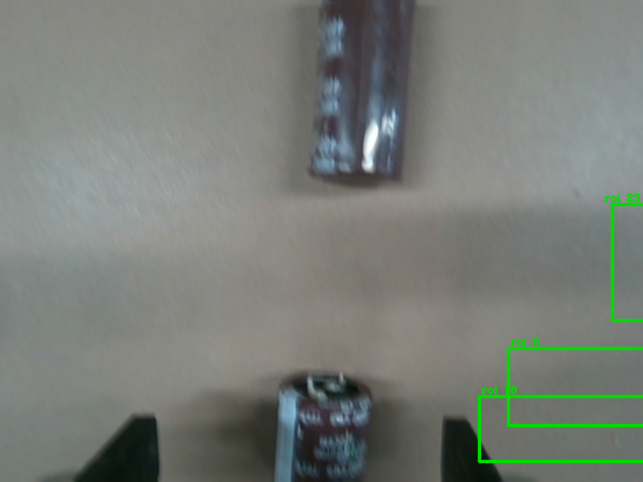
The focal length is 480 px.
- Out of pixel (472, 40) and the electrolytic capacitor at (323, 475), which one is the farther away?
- pixel (472, 40)
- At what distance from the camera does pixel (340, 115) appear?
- 138 millimetres
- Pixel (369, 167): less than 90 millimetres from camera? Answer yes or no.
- no
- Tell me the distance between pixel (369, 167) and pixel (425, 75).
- 48 millimetres
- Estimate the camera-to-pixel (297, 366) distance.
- 170 millimetres
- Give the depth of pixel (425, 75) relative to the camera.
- 164 millimetres
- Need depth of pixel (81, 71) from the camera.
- 168 millimetres
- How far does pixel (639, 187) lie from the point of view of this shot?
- 162 millimetres
